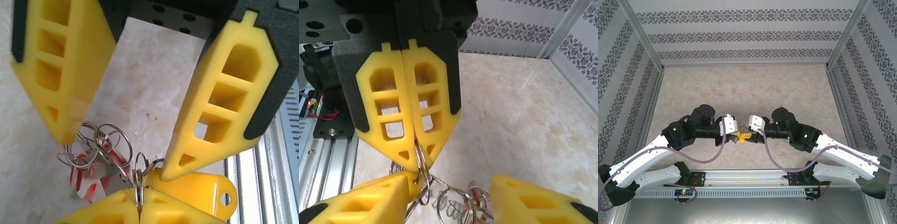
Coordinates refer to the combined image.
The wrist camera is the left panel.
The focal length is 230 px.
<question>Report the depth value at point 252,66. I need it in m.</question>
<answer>~0.077 m.</answer>
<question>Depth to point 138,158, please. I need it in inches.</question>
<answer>~14.3 in.</answer>
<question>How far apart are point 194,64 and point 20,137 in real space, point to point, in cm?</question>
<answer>~36.1 cm.</answer>
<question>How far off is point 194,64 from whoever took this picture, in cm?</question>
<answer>~46.2 cm.</answer>
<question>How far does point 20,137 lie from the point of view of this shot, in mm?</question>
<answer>~404 mm.</answer>
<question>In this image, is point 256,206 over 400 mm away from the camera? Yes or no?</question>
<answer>No.</answer>
